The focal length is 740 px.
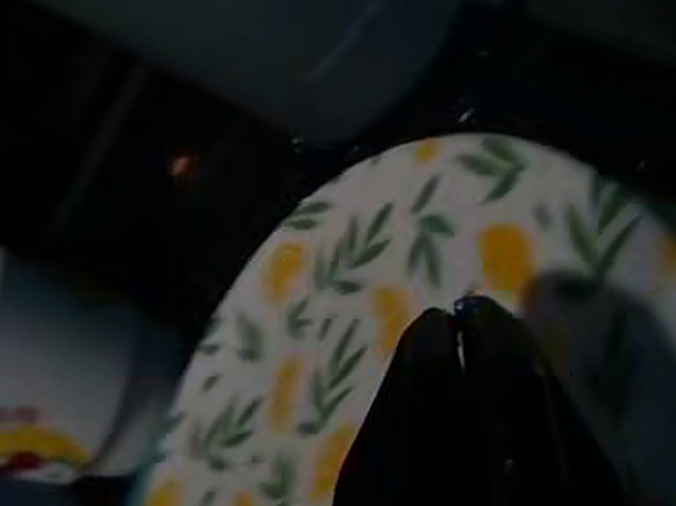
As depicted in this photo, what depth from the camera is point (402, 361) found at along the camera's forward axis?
0.08 meters

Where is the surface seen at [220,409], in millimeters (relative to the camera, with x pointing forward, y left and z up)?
(216, 34, -45)

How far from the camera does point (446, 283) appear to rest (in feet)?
0.53

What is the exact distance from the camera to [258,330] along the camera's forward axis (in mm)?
210

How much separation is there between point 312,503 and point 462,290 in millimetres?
70

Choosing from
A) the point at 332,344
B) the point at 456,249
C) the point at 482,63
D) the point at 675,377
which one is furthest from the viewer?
the point at 482,63

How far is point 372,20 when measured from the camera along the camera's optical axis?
0.719 feet

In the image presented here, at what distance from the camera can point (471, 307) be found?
0.10m

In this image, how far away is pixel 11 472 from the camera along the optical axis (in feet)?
0.91

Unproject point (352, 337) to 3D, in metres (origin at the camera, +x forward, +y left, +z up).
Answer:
(0.184, -0.004, -0.021)

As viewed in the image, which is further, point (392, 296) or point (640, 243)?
point (392, 296)

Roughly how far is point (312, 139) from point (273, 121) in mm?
17

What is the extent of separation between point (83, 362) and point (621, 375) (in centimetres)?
21.9

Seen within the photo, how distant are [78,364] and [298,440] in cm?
11.9

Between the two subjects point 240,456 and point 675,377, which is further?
point 240,456

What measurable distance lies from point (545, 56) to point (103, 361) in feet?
0.64

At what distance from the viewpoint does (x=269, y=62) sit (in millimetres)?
217

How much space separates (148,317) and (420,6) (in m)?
0.17

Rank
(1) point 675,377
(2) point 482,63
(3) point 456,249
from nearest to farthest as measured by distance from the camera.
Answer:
(1) point 675,377
(3) point 456,249
(2) point 482,63

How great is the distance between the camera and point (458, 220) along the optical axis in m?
0.15

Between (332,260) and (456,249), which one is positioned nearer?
(456,249)

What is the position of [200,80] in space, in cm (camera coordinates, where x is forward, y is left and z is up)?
(22.3, 4.1, 5.2)

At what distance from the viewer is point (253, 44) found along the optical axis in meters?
0.21
